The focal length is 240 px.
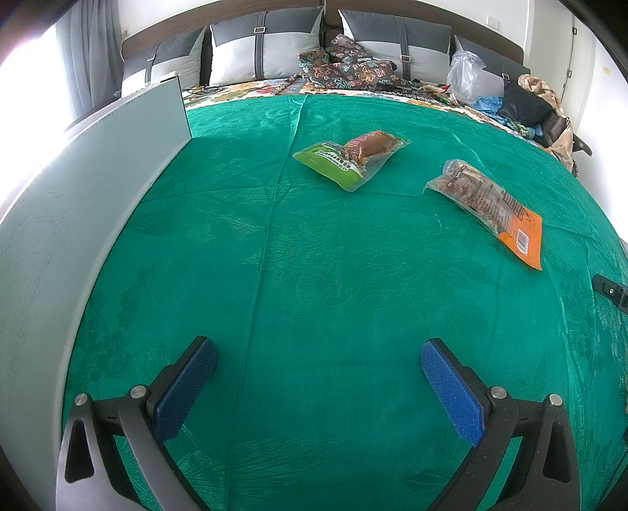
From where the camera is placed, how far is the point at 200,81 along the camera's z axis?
840 mm

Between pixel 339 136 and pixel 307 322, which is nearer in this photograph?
pixel 307 322

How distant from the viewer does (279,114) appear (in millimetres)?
304

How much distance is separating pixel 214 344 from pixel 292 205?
0.356 ft

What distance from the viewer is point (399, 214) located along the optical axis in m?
0.165

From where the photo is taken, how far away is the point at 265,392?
97mm

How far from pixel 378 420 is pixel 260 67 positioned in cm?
122.1

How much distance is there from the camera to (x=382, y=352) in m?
0.108

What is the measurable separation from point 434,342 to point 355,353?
0.123 ft

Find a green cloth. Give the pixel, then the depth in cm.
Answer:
[314,256], 14.2 cm

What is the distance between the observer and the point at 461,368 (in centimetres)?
7.5

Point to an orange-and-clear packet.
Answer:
(491, 204)

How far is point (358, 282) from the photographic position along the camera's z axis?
13.1 cm

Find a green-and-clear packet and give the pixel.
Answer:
[349,158]

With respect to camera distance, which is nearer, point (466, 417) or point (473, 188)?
point (466, 417)

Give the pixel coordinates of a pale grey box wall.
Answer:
(98, 189)

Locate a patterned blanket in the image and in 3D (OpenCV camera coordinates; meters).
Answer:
(345, 67), at (0.109, -0.743, 0.656)

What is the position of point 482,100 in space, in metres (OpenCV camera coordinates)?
(0.826, -0.837, 0.756)

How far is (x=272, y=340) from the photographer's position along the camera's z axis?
0.112 metres

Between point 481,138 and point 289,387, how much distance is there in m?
0.451

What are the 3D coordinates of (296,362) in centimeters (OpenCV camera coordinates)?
(-0.9, 4.3, 10.6)
